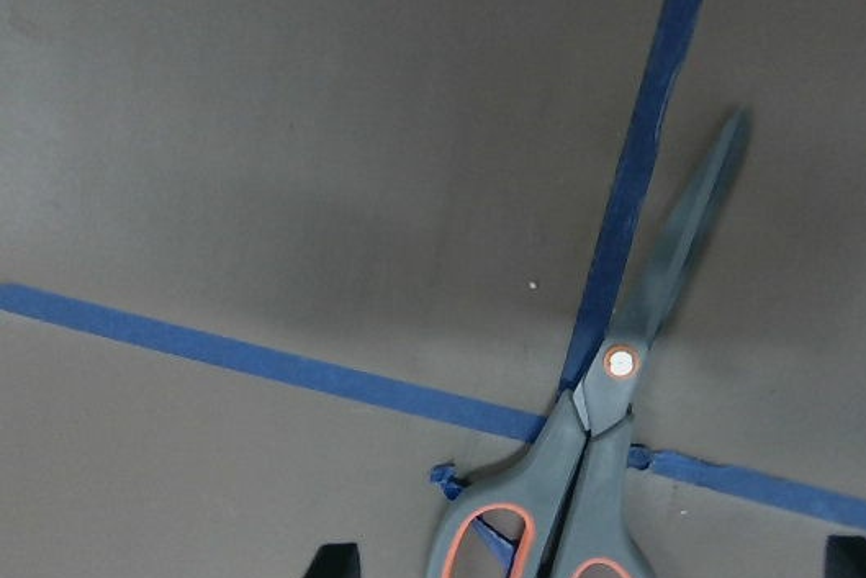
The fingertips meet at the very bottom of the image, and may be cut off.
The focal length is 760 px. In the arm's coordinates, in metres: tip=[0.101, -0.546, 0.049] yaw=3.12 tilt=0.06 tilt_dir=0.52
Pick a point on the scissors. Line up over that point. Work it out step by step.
Scissors: at (562, 490)
Going straight down, the gripper lands at: (583, 471)
Offset right in the image ≈ -0.007 m
Offset up in the image ≈ -0.005 m
Image right, in the arm's axes = (cos(yaw), sin(yaw)) = (cos(3.12), sin(3.12)) = (-1.000, 0.022)
Image up, in the arm's axes = (-sin(yaw), cos(yaw)) = (-0.022, -1.000)
Move = offset right × image right + offset up × image up = -0.007 × (-1.000, 0.022) + (-0.005) × (-0.022, -1.000) = (0.007, 0.005) m
Target = tip + move = (0.101, -0.546) + (0.007, 0.005) = (0.108, -0.541) m
Distance to move = √(0.007² + 0.005²) = 0.009 m
Lined up to begin with (within 0.02 m)? 0.009 < 0.02, so yes
